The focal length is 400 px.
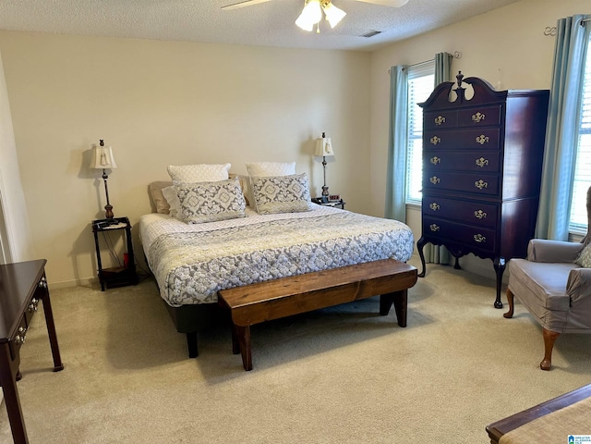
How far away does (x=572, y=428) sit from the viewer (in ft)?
3.76

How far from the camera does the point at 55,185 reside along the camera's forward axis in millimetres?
3932

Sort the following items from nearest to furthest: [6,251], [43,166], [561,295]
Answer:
1. [561,295]
2. [6,251]
3. [43,166]

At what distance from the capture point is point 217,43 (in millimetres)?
4352

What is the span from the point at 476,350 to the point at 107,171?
145 inches

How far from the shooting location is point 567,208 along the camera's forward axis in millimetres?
3156

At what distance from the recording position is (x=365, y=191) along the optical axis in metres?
5.46

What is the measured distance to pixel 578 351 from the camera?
2543mm

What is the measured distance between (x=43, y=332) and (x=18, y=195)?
131 cm

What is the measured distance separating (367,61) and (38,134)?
3839 millimetres

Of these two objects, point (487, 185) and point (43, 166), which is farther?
point (43, 166)

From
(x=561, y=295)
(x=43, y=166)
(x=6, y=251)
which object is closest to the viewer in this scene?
(x=561, y=295)

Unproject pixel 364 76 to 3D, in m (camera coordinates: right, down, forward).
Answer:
(0.89, -1.88, 5.18)

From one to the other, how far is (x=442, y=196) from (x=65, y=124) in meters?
3.68

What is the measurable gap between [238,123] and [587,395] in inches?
158

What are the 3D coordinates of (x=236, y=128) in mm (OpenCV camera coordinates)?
(-672, -1074, 4586)

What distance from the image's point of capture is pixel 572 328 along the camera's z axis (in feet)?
7.70

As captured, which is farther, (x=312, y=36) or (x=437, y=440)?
(x=312, y=36)

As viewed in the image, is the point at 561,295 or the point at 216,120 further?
the point at 216,120

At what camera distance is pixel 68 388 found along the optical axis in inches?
91.7

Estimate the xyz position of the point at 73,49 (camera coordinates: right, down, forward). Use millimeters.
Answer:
(-2129, -1651, 3838)

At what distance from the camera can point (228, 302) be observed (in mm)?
2381

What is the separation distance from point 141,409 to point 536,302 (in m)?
2.39
